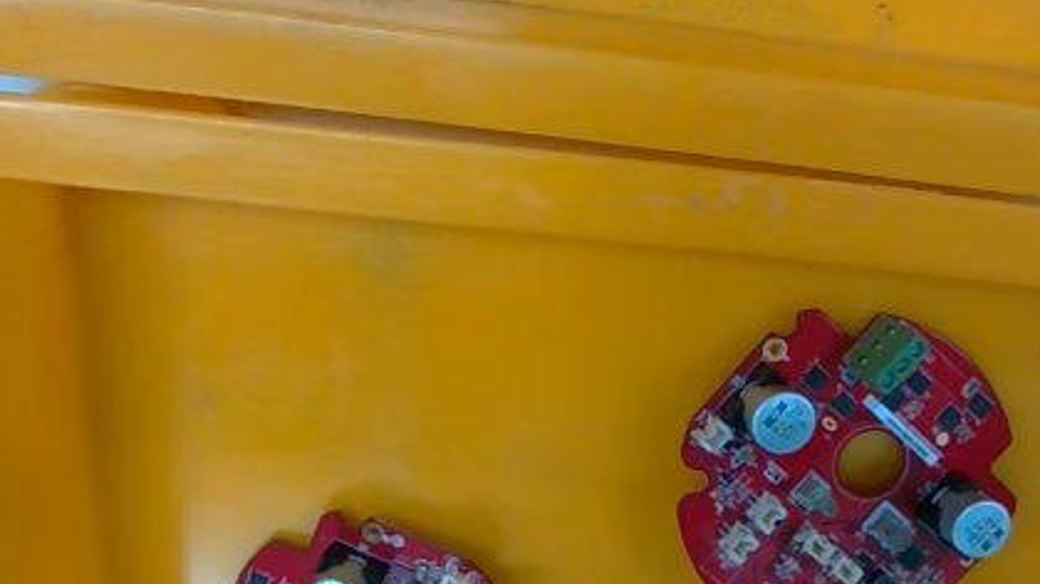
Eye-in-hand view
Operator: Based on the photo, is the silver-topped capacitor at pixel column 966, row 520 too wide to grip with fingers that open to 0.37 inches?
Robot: yep
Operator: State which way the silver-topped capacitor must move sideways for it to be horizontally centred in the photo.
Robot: left
